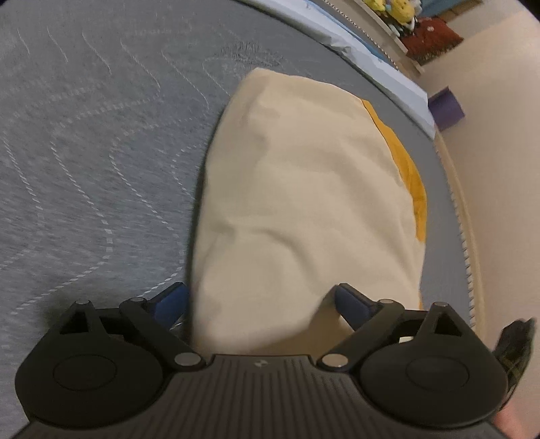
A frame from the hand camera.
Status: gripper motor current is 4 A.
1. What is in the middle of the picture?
It is a smooth, pale beige, cushion-like object with a yellow strip along its right edge.
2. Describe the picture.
Two black gripper fingers are at a pale cushion-like object with a yellow edge on a grey quilted surface, with blurry colourful items in the background.
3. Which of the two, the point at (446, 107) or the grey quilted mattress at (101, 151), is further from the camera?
The point at (446, 107) is the farther one.
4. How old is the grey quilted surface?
Can't tell from the photo.
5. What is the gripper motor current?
The gripper motor current is 4 A.
